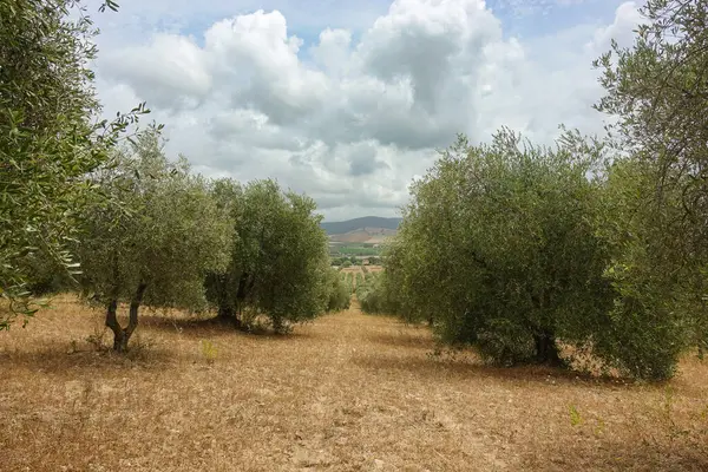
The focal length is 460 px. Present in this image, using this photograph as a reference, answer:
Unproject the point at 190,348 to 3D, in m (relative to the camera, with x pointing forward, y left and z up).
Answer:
(23.39, 8.25, -5.69)

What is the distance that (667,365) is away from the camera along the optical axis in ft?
64.4

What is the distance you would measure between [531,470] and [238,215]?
28.7m

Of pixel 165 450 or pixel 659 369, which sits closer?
pixel 165 450

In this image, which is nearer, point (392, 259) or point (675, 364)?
point (675, 364)

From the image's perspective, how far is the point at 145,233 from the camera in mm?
17062

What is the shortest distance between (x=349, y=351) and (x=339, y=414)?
46.8 feet

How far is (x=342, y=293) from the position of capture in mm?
79250

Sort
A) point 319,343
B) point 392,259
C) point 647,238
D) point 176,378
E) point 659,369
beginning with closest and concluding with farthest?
1. point 647,238
2. point 176,378
3. point 659,369
4. point 319,343
5. point 392,259

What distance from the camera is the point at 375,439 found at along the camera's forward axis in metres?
11.1

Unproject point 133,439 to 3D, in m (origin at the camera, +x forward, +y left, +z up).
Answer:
(10.01, 4.75, -4.40)

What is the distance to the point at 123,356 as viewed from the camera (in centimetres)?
1812

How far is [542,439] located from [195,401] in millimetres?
9481

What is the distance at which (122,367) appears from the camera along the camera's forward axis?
1688 cm

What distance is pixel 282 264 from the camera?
3400 cm

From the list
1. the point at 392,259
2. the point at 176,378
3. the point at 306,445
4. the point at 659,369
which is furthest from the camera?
the point at 392,259

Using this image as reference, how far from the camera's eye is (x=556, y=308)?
20016 millimetres

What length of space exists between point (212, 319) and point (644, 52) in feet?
105

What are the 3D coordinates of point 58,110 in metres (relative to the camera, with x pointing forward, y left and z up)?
(7.40, 4.72, 2.01)

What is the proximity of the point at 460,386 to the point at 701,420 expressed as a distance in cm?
731

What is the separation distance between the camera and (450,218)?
22.4 metres

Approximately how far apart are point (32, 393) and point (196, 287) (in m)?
8.90

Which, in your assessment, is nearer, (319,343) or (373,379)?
(373,379)
